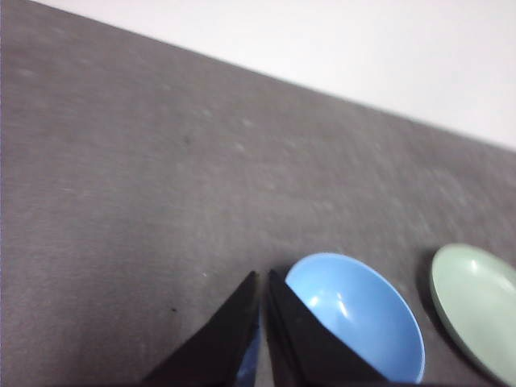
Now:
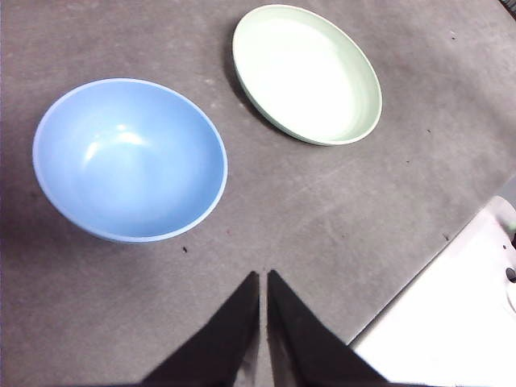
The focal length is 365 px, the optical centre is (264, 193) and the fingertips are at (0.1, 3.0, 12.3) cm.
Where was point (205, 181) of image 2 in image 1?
[399, 364]
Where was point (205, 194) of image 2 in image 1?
[400, 371]
